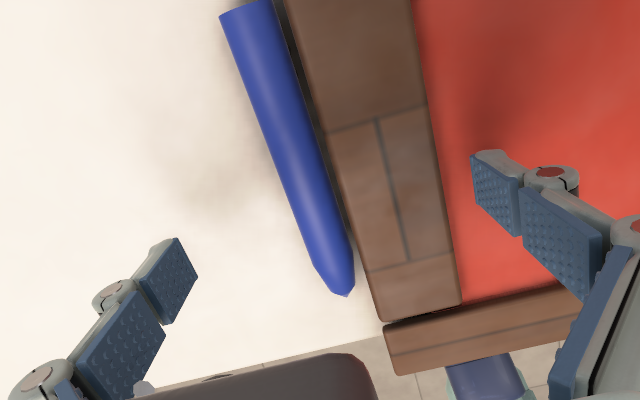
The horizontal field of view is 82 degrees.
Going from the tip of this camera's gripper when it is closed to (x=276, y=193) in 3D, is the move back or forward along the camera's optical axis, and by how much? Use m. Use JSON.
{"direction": "forward", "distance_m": 0.029}

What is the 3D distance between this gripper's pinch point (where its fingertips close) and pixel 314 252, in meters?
0.028

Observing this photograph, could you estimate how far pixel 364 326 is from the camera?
240mm

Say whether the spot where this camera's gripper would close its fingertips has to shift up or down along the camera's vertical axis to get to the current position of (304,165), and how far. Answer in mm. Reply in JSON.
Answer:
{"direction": "up", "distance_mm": 25}

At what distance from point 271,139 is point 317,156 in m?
0.023

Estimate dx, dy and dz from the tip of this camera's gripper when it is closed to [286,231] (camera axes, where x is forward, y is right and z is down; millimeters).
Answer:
(39, -21, 9)

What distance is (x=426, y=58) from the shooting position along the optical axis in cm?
16.3

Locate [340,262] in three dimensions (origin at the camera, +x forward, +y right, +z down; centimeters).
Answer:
(19.4, 1.1, 3.3)

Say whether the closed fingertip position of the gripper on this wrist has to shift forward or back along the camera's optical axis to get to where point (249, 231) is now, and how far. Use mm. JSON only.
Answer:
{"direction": "forward", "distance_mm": 39}

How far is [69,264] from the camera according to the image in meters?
0.218

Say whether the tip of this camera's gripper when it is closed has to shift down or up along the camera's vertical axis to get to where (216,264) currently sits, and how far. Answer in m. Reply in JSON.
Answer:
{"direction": "down", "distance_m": 0.029}

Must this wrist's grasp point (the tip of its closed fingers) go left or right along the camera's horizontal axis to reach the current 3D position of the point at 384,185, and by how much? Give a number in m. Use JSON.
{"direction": "right", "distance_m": 0.030}

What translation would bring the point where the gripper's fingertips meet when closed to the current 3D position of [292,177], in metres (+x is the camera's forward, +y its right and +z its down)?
(0.002, -0.015, -0.020)

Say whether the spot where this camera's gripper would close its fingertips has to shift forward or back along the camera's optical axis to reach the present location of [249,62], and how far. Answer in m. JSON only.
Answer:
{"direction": "back", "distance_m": 0.019}

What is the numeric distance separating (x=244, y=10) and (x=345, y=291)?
14.7 cm

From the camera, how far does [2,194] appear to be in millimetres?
200

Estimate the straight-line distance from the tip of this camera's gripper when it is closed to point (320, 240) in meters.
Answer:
0.019

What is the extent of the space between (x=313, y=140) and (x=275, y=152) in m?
0.019

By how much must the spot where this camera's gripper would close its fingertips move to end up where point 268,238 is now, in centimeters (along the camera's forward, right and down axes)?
(4.1, -3.2, 1.3)

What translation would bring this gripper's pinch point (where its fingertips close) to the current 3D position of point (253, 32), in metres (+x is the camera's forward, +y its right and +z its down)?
(-0.025, -0.029, -0.077)
